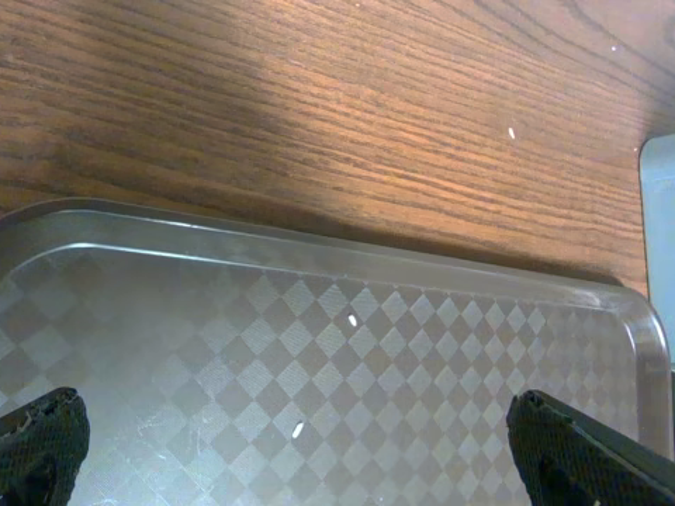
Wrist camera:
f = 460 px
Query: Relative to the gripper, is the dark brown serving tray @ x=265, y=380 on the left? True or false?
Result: true
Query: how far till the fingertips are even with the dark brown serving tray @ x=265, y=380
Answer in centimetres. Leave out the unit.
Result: 8.2
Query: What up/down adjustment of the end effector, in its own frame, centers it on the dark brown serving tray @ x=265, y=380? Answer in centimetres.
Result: 6.3 down
